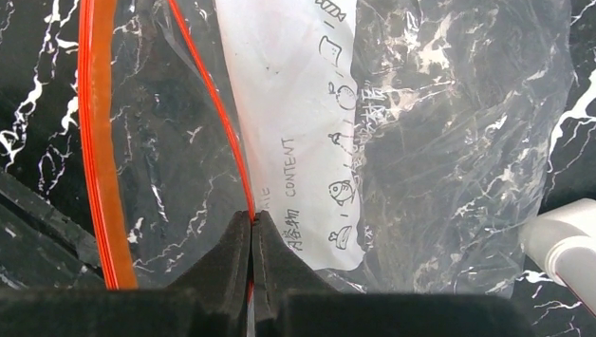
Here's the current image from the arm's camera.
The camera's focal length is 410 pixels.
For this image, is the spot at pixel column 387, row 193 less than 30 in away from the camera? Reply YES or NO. YES
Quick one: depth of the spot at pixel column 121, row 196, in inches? about 12.8 in
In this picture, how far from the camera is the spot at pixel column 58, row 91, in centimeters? about 30.6 cm
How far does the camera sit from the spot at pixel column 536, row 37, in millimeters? about 270 mm
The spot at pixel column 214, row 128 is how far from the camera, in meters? about 0.304 m
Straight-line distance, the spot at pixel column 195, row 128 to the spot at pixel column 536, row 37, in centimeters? about 23.5 cm
